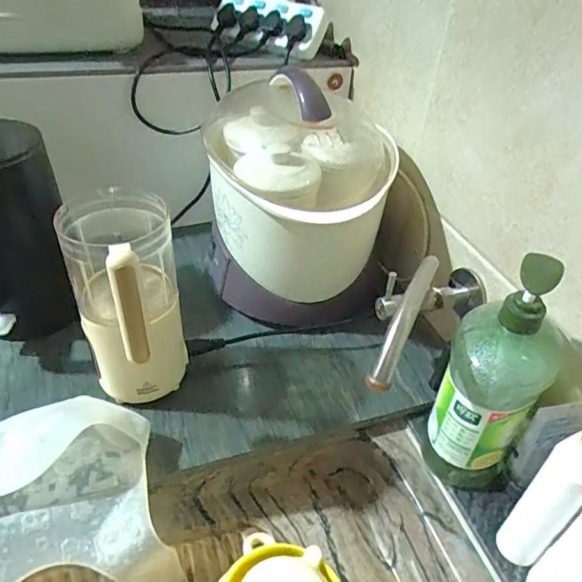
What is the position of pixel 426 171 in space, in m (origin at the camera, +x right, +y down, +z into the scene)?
(0.189, -0.167, 0.697)

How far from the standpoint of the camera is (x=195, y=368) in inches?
25.28

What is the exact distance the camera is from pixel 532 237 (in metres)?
0.522

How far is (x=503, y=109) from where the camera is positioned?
53.5cm

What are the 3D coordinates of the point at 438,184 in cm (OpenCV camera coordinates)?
(20.1, -14.5, 68.1)

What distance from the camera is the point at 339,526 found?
61.5 centimetres

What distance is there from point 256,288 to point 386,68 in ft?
1.239

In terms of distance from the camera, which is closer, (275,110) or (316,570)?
(316,570)

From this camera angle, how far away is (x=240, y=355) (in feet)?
2.187

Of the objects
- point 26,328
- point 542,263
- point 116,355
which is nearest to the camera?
point 542,263

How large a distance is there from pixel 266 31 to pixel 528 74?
438mm

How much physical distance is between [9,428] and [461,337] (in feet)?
1.534

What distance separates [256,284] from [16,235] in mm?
317

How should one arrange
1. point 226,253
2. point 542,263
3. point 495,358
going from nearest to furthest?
point 542,263 < point 495,358 < point 226,253

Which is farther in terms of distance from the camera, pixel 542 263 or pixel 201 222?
pixel 201 222

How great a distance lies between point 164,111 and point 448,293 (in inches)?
21.37

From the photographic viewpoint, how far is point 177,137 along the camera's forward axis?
0.790 metres

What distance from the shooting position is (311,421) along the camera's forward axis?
595mm

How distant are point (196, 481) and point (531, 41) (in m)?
0.574

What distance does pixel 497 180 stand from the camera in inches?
22.01

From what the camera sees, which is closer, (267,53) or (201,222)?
(267,53)

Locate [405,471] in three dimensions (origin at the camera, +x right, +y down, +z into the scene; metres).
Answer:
(0.134, 0.211, 0.585)

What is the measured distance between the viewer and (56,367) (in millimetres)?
658
